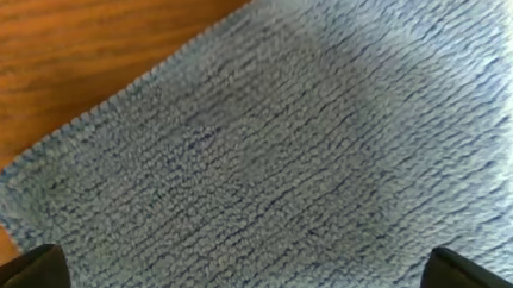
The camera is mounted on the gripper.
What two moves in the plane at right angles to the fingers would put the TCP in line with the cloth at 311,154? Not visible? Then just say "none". Adjust 0.024m to the right and 0.008m up.
